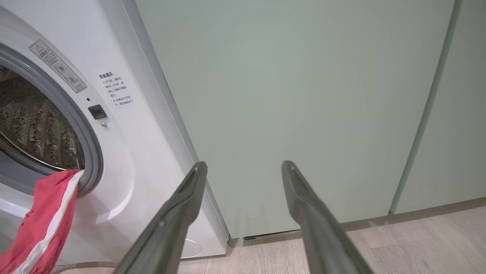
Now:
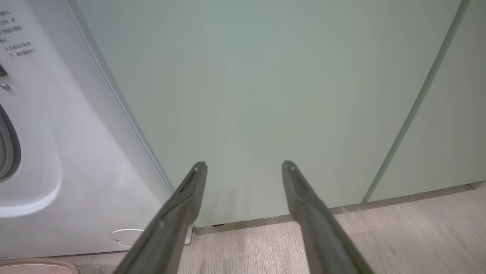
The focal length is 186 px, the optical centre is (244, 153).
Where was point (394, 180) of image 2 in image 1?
[416, 192]
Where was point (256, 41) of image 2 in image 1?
[281, 86]
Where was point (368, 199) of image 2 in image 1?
[394, 211]
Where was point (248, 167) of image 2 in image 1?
[278, 181]
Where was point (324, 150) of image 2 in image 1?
[343, 165]
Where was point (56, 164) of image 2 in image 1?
[129, 181]
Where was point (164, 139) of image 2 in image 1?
[212, 159]
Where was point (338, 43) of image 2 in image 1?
[344, 81]
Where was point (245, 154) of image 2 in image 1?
[275, 170]
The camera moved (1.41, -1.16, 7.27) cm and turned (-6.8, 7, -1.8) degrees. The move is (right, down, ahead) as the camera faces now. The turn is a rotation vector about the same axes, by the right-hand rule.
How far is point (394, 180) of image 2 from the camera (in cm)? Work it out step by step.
Same point in image 1: (416, 192)
Lens distortion: too large to triangulate
Estimated depth ≈ 41.8 cm
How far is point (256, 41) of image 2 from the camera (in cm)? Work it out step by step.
Same point in image 1: (281, 86)
Lens distortion: small
Without the rotation = (281, 86) rotated by (6.8, -7, 1.8) degrees = (262, 62)
Parallax in y = 62 − 41 = 21 px
Pixels from centre = 62 − 153 = -91 px
Depth = (focal length × move down − pixels from centre × move ahead) ÷ parallax = (186 × (-1.16) − (-91) × 7.27) ÷ 21 = (-215.76 − (-661.57)) ÷ 21 = 445.81 ÷ 21 = 21.2 cm
